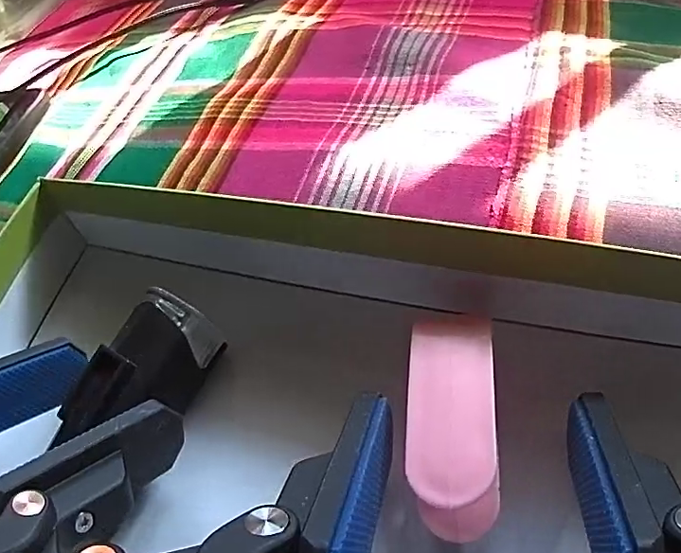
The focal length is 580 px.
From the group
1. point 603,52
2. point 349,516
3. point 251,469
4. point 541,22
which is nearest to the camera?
point 349,516

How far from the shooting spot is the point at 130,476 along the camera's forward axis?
0.422ft

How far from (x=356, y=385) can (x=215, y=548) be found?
0.236 ft

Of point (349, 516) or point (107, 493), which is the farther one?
point (107, 493)

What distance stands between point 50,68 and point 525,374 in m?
0.292

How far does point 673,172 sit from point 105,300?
0.188 metres

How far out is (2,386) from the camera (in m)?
0.136

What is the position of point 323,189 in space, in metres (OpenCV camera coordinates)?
(-0.006, -0.028, 0.188)

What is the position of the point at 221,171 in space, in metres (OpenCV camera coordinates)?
(-0.044, -0.037, 0.208)

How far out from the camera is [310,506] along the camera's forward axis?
0.088 metres

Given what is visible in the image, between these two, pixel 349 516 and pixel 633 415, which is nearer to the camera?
pixel 349 516

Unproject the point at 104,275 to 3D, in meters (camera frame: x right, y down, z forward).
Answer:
(-0.083, 0.000, 0.193)

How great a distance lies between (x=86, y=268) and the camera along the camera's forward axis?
197 millimetres

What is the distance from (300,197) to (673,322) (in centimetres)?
11.9

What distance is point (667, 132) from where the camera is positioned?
0.167 m

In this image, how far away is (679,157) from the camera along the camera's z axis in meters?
0.160

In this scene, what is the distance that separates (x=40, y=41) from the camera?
36.6 centimetres

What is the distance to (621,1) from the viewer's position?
221 mm

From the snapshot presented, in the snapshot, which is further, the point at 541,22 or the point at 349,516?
the point at 541,22

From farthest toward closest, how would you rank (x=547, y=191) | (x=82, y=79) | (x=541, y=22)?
(x=82, y=79), (x=541, y=22), (x=547, y=191)

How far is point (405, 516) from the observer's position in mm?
123

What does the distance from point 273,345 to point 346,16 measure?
172 mm

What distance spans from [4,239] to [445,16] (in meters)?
0.200
